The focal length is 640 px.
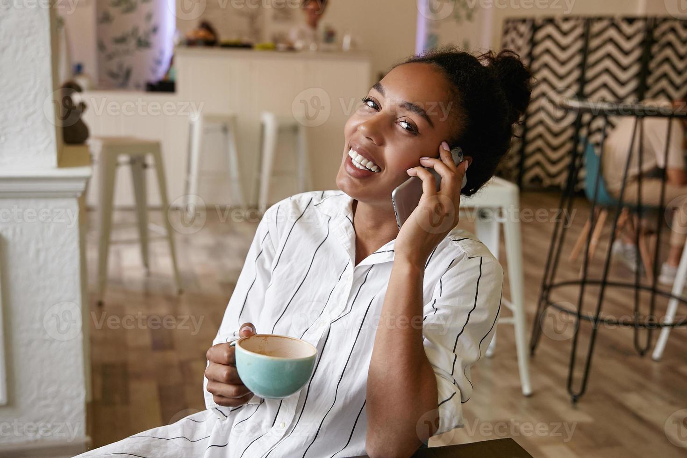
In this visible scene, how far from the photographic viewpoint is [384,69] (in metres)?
6.74

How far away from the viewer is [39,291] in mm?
1715

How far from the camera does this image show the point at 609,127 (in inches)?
236

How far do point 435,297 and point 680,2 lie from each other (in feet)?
23.2

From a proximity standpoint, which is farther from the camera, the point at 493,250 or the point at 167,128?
the point at 167,128

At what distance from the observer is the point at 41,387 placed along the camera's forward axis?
1760 mm

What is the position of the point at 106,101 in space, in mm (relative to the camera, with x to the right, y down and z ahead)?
(-1784, -960, 4859)

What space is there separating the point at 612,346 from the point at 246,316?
2.33 metres

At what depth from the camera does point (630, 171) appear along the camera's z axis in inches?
157

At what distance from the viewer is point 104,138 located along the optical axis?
3.07m

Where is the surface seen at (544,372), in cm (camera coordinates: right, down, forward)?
(82, 59, 262)

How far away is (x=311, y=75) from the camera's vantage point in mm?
5113

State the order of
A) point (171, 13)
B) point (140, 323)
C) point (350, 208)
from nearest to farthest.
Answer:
point (350, 208), point (140, 323), point (171, 13)

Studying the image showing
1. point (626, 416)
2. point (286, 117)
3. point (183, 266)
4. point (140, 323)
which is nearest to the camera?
point (626, 416)

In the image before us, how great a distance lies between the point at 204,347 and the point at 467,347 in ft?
6.29

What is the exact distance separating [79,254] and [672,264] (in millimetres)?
3583

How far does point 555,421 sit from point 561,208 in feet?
2.70

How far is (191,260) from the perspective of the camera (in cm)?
390

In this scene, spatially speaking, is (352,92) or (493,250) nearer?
(493,250)

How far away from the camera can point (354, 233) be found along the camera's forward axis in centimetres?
110

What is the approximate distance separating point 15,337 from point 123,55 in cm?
497

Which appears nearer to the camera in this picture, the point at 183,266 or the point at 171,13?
the point at 183,266

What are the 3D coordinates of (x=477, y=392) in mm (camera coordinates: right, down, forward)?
(505, 614, 2422)
